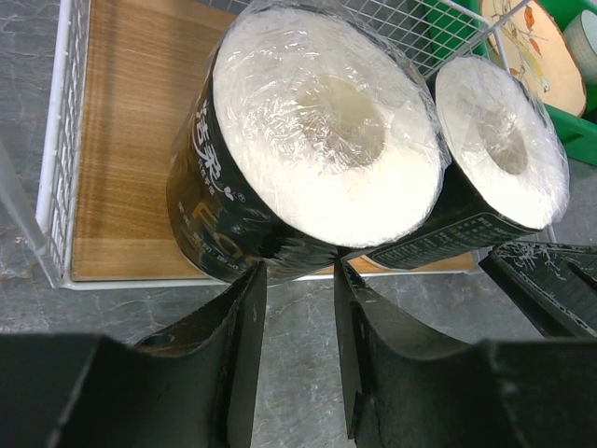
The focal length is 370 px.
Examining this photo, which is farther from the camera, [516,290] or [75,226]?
[516,290]

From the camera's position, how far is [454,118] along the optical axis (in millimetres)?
172

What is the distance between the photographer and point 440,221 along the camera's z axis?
19.1 cm

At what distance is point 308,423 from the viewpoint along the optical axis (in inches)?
8.50

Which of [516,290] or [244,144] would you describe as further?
[516,290]

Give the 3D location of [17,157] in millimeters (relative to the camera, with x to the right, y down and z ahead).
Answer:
(-146, -35, 184)

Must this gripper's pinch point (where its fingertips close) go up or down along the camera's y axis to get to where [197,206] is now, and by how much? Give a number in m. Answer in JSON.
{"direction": "up", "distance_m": 0.026}

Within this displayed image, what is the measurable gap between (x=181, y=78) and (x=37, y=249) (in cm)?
15.4

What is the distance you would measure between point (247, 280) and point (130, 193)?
111 millimetres

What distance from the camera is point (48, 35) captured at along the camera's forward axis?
0.687 ft

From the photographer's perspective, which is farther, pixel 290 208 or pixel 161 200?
pixel 161 200

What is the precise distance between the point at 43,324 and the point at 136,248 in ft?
0.17

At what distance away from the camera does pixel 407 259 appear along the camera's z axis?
244 millimetres

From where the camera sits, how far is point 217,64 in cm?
11.7

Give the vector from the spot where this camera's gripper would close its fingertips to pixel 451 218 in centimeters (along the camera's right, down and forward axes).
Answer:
(7.7, -2.2, 3.5)

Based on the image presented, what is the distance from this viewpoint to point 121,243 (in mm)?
184

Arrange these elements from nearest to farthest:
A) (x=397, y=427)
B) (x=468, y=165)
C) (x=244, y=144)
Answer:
(x=397, y=427)
(x=244, y=144)
(x=468, y=165)

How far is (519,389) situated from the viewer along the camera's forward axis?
1.23 inches

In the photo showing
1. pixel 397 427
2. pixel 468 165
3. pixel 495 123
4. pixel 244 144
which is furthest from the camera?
pixel 495 123

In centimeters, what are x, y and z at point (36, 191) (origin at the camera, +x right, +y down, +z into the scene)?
(-13.6, -1.7, 18.4)

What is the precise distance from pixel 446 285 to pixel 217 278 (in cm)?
20.0

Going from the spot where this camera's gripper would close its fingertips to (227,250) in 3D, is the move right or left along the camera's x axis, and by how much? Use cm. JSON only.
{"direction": "left", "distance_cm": 3.0}

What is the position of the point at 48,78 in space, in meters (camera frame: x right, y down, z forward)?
(-0.143, -0.082, 0.202)

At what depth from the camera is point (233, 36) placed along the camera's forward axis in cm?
12.3

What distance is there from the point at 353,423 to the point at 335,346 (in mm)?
150

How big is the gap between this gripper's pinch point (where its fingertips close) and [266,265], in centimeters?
1.4

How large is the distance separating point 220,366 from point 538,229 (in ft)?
0.58
